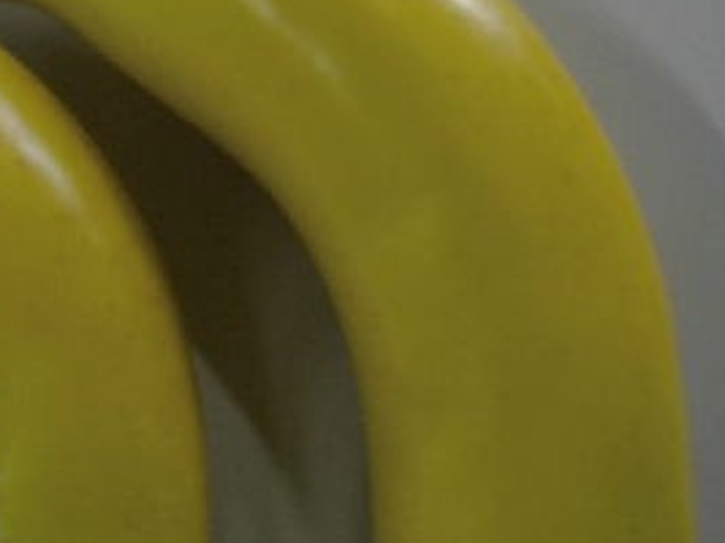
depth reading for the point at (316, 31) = 14.4 cm
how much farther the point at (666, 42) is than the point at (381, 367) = 4.0 cm
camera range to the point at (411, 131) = 14.3 cm
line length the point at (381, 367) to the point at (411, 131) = 2.7 cm
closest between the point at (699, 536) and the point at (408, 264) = The point at (408, 264)
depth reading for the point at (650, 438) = 14.2 cm
